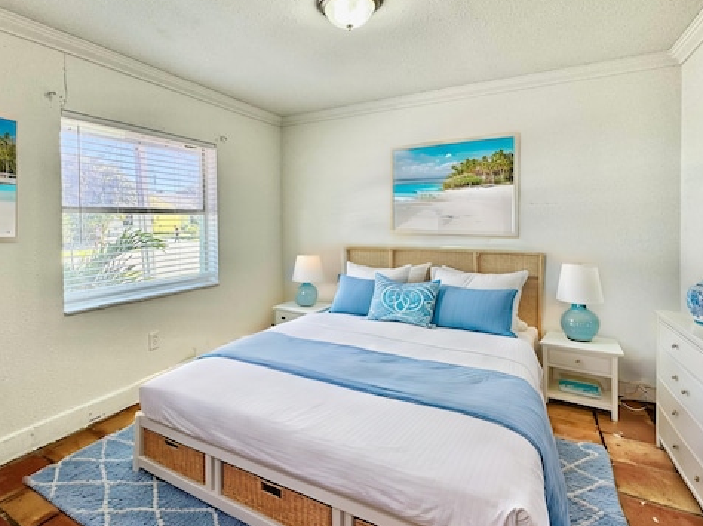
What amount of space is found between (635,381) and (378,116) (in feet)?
9.45

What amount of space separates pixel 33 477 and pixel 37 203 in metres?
1.48

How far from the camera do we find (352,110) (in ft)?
12.7

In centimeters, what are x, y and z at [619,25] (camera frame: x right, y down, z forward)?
(153, -138, 247)

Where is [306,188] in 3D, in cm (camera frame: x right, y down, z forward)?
(-49, -78, 418)

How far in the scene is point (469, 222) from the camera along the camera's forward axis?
353cm

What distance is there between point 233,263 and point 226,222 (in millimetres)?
382

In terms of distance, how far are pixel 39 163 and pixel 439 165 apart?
295cm

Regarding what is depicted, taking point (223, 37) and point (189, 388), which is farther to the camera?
point (223, 37)

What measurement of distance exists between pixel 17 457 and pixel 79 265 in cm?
112

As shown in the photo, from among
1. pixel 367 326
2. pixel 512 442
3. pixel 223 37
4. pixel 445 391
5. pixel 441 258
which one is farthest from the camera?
pixel 441 258

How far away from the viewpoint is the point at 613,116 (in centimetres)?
310

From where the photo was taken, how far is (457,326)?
293cm

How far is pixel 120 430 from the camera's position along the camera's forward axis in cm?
250

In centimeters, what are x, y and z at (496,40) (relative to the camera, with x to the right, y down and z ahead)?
(89, -140, 259)

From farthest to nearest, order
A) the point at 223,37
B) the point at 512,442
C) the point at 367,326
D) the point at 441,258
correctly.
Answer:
the point at 441,258, the point at 367,326, the point at 223,37, the point at 512,442

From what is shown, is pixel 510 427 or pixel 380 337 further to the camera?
pixel 380 337

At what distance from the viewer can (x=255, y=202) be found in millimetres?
3926

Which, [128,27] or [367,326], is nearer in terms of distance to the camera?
[128,27]

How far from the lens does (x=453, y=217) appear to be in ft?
11.7

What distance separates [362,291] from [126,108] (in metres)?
2.20

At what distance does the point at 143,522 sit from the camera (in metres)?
1.76

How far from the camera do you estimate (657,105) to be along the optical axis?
2.98 metres
